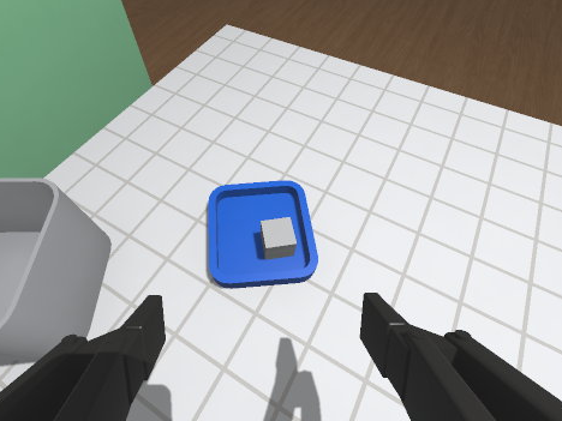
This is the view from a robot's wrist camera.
Camera view: the cube left or right of the gripper? Reply in plain English. Right!
In which direction and by how much should the end effector translate sideways to align with the tray near (246, 239) in centimeters? No need to be exact. Reply in plain English. Close to 1cm left.
Is the spot at (465, 212) located at the right of the gripper, in this picture? Return a boolean. true
